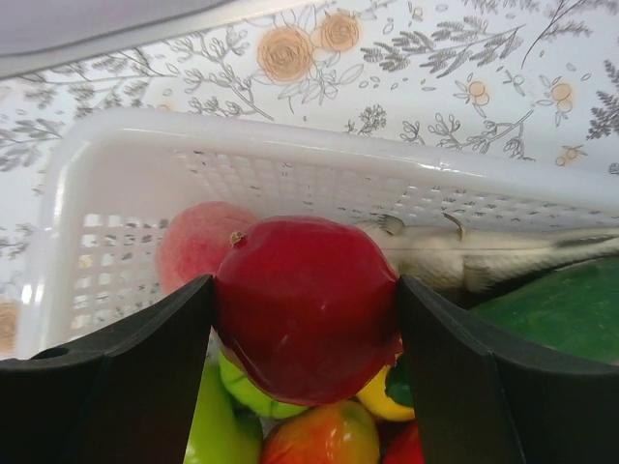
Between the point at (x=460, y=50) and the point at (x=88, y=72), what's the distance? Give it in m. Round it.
~0.27 m
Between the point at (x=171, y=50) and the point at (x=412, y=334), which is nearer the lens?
The point at (x=412, y=334) is in front.
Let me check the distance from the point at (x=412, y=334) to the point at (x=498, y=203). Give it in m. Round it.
About 0.09 m apart.
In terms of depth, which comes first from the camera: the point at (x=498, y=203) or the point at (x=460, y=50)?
Going with the point at (x=498, y=203).
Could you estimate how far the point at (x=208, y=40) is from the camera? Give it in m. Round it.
It's 0.27 m away.
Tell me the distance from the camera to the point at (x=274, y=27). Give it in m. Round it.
The point at (x=274, y=27) sits about 0.27 m away.
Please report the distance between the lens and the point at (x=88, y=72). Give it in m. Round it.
Maybe 0.28 m.
